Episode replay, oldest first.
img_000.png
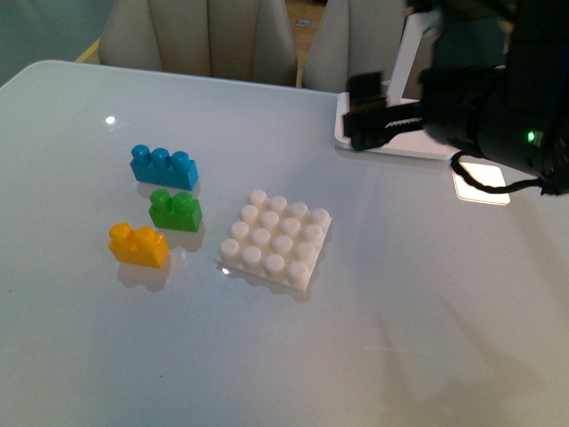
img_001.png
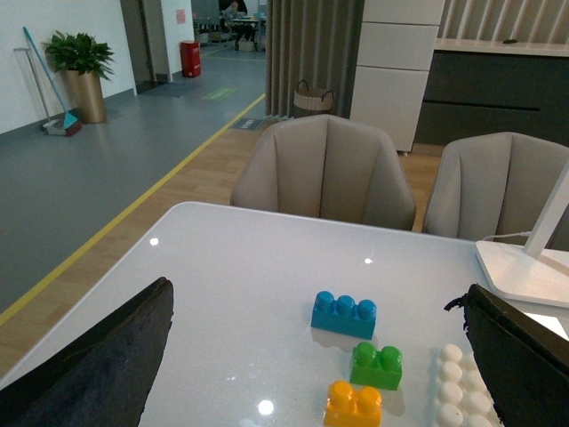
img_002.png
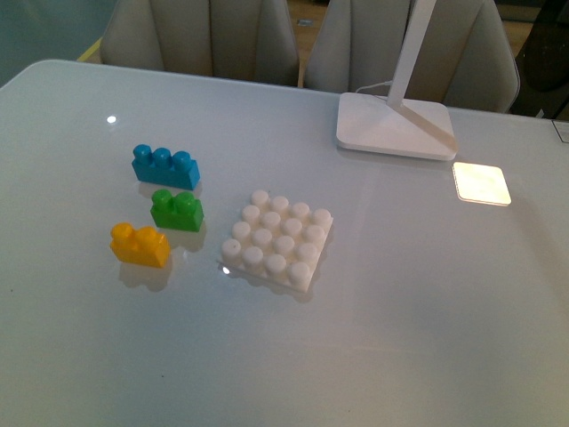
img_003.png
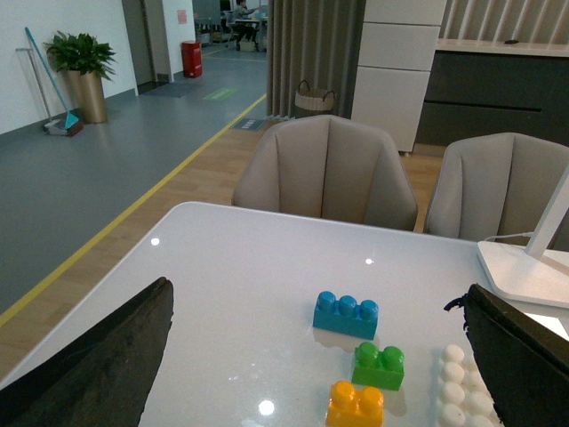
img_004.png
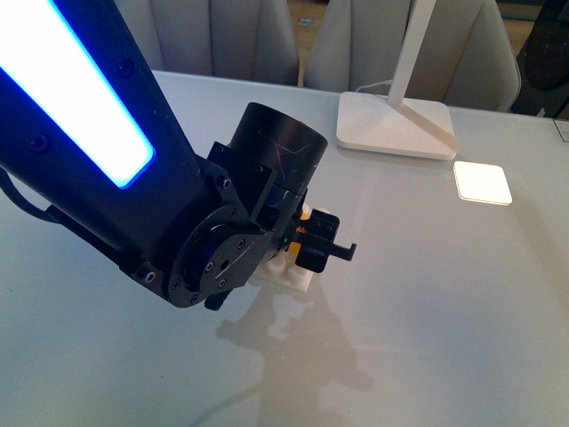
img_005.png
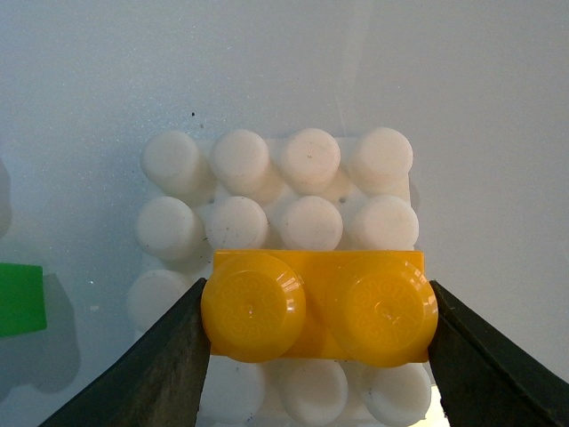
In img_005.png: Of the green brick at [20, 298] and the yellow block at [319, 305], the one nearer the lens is the yellow block.
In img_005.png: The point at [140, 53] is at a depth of 19.9cm.
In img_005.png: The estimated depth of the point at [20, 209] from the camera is 18.1cm.
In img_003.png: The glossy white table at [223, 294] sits 61.6cm from the camera.
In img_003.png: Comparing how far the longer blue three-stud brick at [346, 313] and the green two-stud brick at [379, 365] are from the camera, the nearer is the green two-stud brick.
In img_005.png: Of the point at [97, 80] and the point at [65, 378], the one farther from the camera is the point at [97, 80].
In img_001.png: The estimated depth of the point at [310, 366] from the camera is 49.4cm.
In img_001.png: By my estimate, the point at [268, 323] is 56.0cm from the camera.
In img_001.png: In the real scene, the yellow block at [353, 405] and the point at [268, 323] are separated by 20.0cm, point to point.
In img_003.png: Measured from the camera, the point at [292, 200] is 93.2cm away.
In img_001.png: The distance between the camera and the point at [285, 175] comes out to 90.7cm.
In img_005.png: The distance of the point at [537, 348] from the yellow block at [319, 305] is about 12.6cm.
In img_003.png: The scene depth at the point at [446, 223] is 84.5cm.
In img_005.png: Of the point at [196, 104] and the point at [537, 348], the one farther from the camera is the point at [196, 104].
